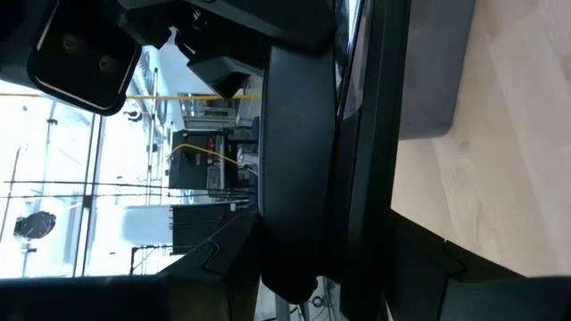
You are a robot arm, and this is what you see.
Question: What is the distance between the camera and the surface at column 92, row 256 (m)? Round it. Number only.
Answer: 2.95

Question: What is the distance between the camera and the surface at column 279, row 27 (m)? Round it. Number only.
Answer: 0.09

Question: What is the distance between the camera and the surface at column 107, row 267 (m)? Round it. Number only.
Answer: 2.95

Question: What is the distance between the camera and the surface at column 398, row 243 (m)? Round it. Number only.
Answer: 0.08

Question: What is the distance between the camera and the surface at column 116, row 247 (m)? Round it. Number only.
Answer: 3.02

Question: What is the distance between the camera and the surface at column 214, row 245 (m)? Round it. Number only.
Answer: 0.07

